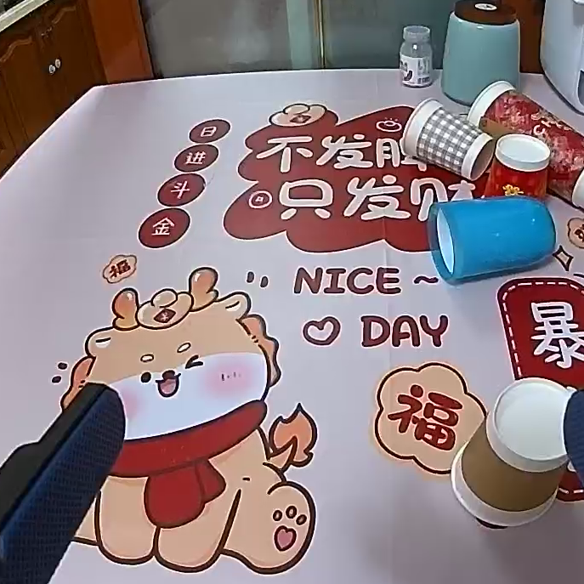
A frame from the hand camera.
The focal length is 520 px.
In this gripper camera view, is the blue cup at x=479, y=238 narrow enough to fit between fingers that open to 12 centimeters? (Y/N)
Y.

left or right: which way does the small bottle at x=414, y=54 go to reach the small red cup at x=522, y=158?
right

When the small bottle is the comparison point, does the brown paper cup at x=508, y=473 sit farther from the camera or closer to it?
closer

